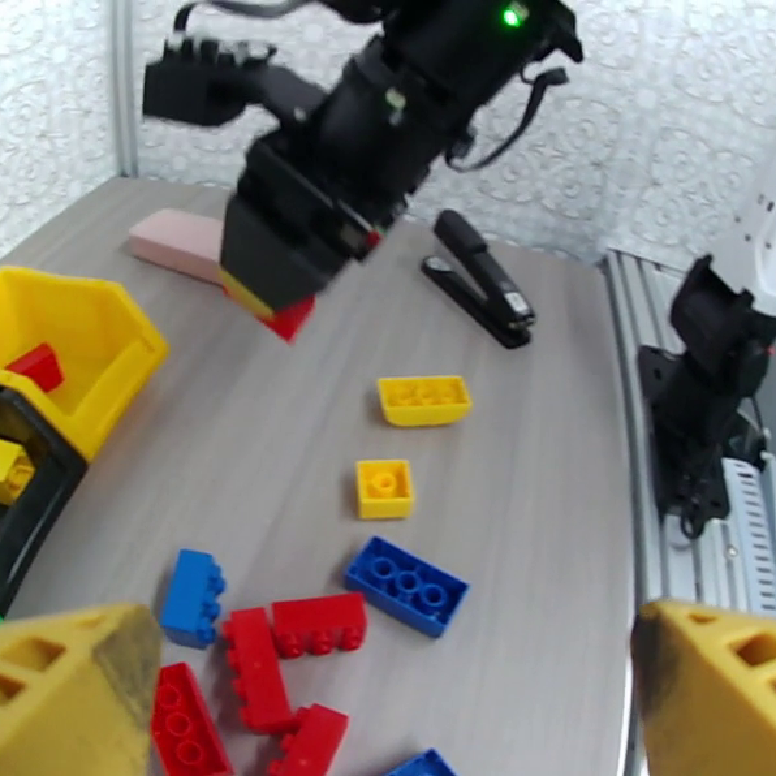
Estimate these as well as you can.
> Cropping away the half of the image with the yellow bin at (106, 344), which half would be kept, right or left? Return JSON.
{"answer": "right"}
> If this photo were printed as a transparency, would the yellow bin at (106, 344) appear on the right or left when viewed face-up? Return JSON.
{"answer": "left"}
